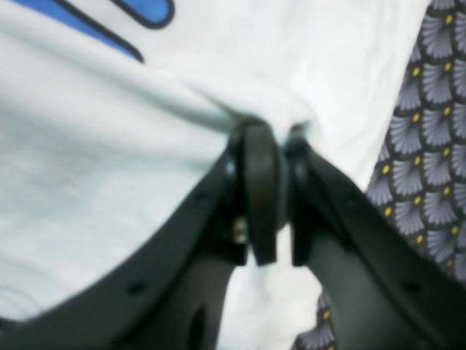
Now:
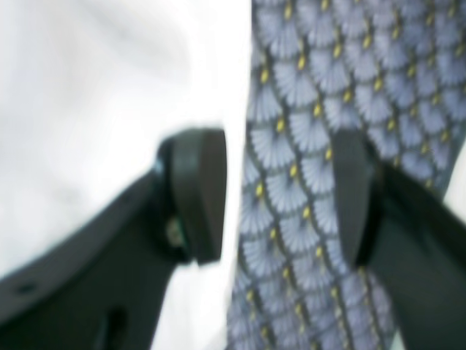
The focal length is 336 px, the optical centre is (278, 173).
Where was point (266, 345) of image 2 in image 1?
out of view
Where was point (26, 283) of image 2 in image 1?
on the gripper
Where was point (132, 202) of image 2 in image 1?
on the gripper
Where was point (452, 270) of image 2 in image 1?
on the gripper
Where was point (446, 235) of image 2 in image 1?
on the gripper
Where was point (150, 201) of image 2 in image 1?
on the gripper
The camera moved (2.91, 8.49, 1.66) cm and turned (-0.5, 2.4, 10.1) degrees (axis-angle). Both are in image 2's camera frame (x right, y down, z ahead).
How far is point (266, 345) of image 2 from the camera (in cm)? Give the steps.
Same point in image 1: out of view, so can't triangulate
Depth by eye ≈ 20.8 cm
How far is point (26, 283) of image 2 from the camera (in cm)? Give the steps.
Same point in image 1: it moves with the camera, so can't triangulate
Depth by eye ≈ 5.7 cm
